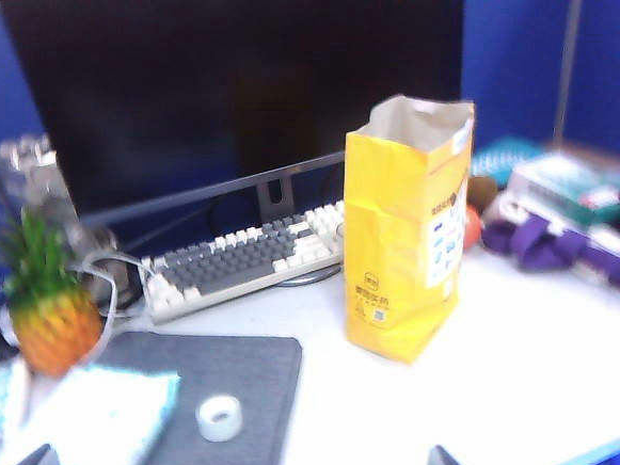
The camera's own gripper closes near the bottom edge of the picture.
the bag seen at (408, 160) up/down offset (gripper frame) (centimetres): down: 6.1
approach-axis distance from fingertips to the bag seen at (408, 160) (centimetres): 37.8
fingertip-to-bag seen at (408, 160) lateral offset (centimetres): right: 11.8
